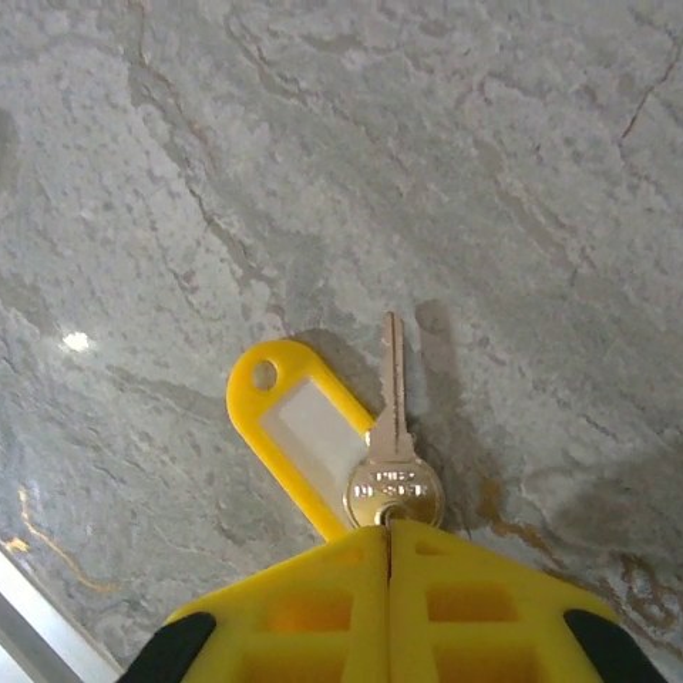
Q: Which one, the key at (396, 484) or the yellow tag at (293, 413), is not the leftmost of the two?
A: The key
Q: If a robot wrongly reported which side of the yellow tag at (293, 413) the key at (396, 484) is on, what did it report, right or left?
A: Left
